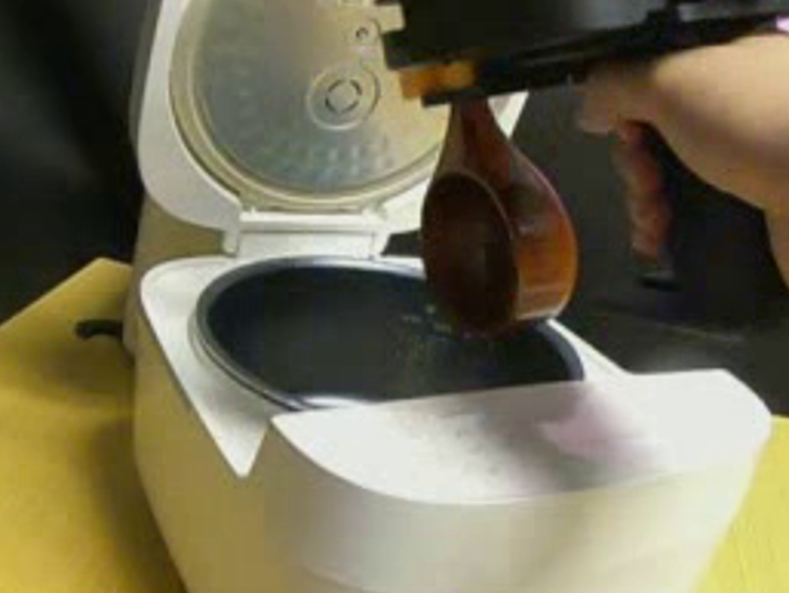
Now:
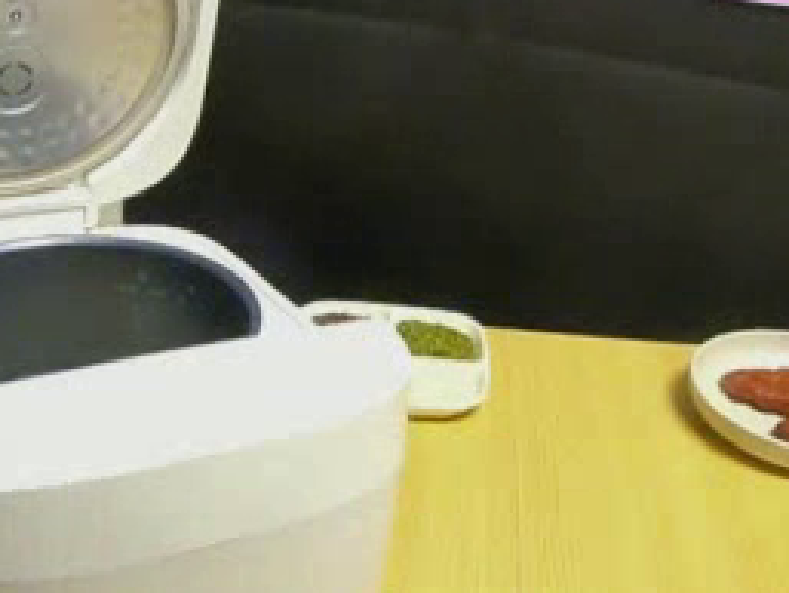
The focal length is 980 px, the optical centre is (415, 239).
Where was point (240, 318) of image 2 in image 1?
[554, 360]
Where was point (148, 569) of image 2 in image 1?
out of view
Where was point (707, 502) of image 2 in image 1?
out of view
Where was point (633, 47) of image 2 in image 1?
out of view
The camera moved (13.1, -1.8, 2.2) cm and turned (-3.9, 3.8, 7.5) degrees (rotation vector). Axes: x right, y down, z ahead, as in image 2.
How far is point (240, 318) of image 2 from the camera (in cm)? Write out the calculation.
Same point in image 1: (554, 360)
Lens distortion: too large to triangulate
Depth ≈ 51.4 cm
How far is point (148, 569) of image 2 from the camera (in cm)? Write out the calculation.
Same point in image 1: out of view, so can't triangulate
Depth ≈ 33.2 cm
